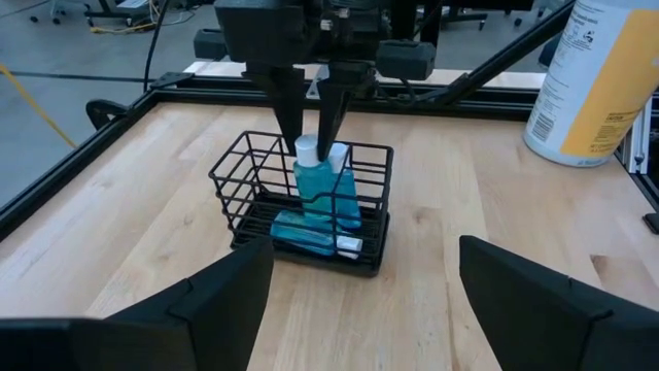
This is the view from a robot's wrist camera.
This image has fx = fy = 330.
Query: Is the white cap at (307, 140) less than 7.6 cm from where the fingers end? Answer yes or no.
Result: no
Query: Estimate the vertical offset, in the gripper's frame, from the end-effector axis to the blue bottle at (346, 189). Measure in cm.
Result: Move the gripper 5.0 cm down.
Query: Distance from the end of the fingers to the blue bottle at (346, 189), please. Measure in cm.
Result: I'd put it at 20.1 cm.
